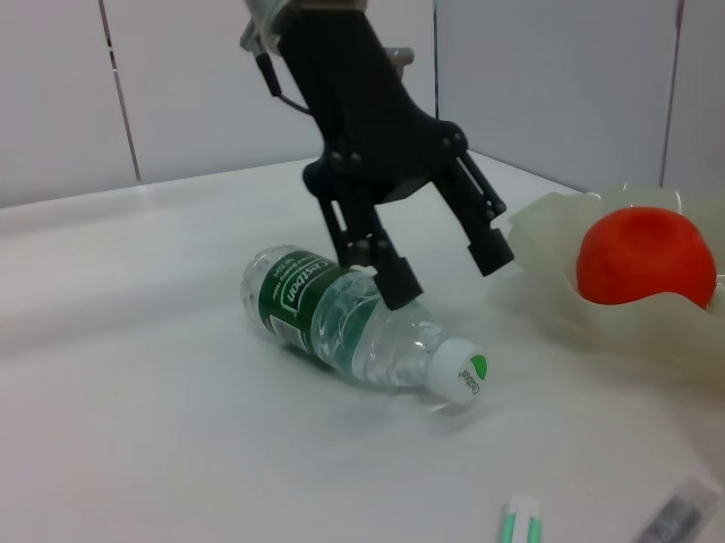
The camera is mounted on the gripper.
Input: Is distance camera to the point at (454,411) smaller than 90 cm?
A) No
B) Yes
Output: B
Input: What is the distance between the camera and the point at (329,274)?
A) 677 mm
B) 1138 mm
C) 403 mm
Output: C
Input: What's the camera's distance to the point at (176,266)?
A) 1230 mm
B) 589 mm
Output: B
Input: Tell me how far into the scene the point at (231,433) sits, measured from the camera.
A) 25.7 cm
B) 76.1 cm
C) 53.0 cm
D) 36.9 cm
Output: D
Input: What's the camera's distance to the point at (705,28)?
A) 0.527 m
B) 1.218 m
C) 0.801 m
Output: A
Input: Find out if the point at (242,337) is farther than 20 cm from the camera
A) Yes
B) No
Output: A
